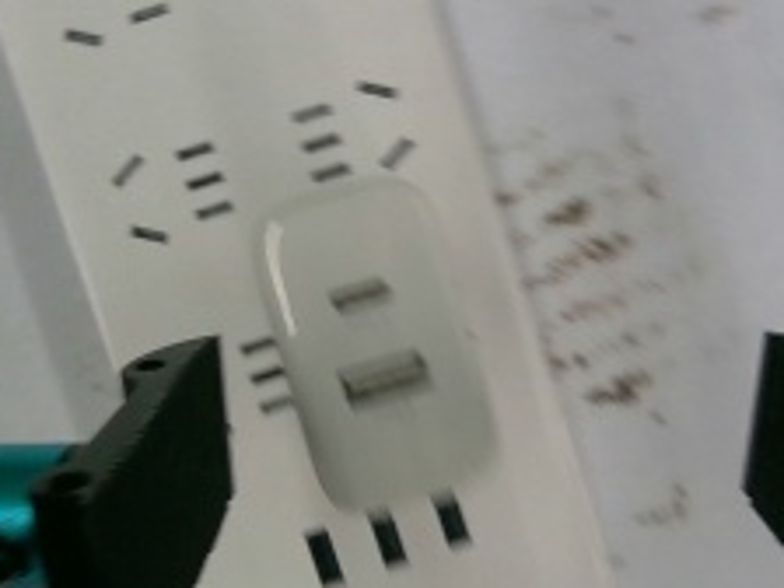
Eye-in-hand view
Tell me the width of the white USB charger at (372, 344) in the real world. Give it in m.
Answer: I'd put it at 0.039 meters.
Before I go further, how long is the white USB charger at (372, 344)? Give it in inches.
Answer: Around 2.5 inches long.
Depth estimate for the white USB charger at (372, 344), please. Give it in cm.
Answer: 15.8 centimeters, roughly.
